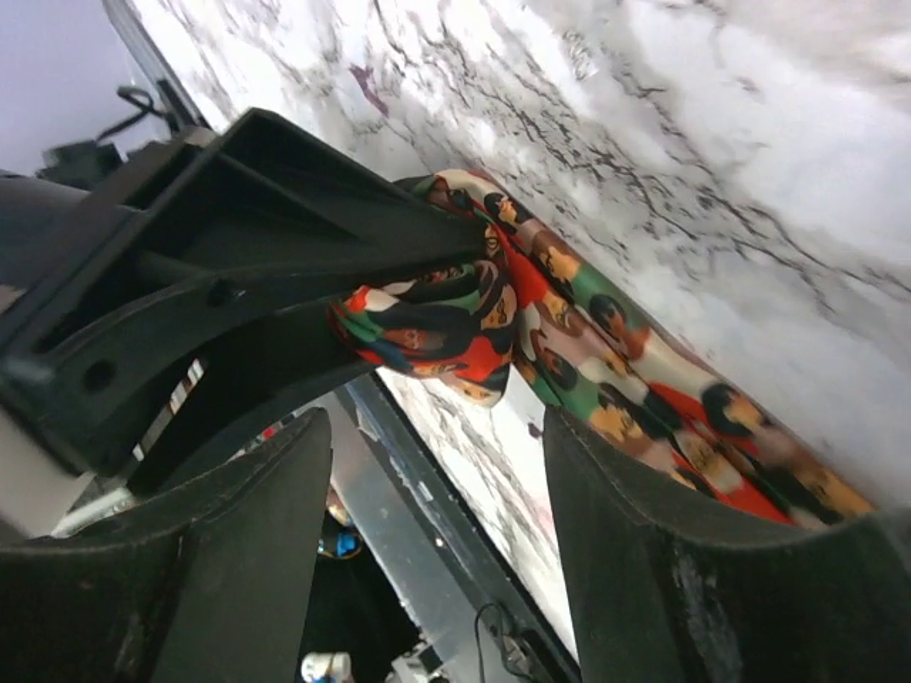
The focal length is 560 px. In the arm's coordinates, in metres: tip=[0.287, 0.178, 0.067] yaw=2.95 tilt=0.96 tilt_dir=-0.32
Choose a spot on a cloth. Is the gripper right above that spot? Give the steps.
Cloth: at (533, 309)
Where the gripper would land: (561, 348)
Offset right in the picture ≈ -0.014 m
Offset up in the picture ≈ 0.005 m
Picture right, in the arm's axes = (cos(yaw), sin(yaw)) = (cos(2.95), sin(2.95)) = (-0.982, 0.190)
Picture up, in the arm's axes = (-sin(yaw), cos(yaw)) = (-0.190, -0.982)
Move = offset right × picture right + offset up × picture up = -0.014 × (-0.982, 0.190) + 0.005 × (-0.190, -0.982) = (0.013, -0.008) m
Target = tip + move = (0.287, 0.178) + (0.013, -0.008) = (0.300, 0.170) m
Distance to move = √(0.013² + (-0.008)²) = 0.015 m
Lined up (within 0.02 m)? 0.015 < 0.02, so yes
